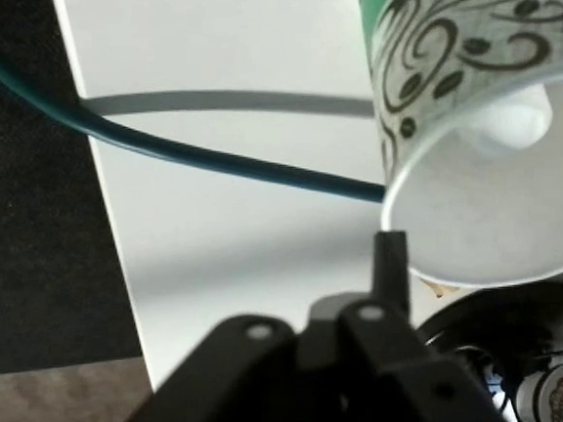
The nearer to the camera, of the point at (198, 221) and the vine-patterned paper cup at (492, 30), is the vine-patterned paper cup at (492, 30).
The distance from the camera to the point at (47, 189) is 160.4 centimeters.
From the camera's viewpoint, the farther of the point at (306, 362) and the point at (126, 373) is the point at (126, 373).
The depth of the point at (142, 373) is 220.2 centimeters.
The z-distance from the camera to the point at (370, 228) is 37.9 centimeters.
